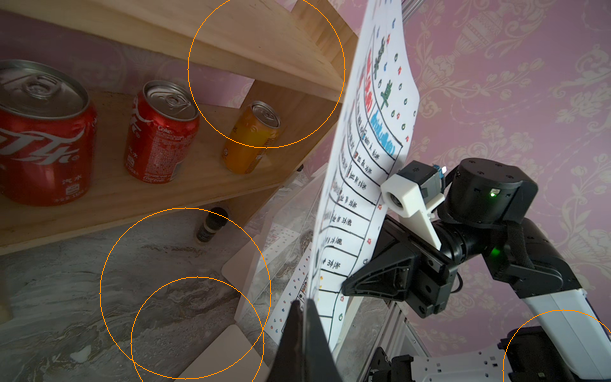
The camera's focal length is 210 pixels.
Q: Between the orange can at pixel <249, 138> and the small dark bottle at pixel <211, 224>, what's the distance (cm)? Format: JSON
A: {"estimate_cm": 21.4}
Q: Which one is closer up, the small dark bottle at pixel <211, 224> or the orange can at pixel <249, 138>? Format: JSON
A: {"estimate": "orange can"}
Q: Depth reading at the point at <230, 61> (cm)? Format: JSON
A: {"estimate_cm": 16.2}
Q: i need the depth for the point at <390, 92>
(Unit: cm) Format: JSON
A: {"estimate_cm": 16.9}
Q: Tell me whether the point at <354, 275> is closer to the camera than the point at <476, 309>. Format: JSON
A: {"estimate": true}
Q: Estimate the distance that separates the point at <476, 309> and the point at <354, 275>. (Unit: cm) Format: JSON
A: {"estimate_cm": 73.5}
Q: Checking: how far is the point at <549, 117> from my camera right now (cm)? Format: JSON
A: {"estimate_cm": 52.4}
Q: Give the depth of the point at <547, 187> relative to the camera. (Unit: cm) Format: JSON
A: {"estimate_cm": 54.7}
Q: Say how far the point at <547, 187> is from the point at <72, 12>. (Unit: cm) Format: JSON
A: {"estimate_cm": 86.3}
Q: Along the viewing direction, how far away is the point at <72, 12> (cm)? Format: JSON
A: {"estimate_cm": 9.8}
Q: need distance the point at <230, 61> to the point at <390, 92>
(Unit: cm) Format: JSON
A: {"estimate_cm": 12.5}
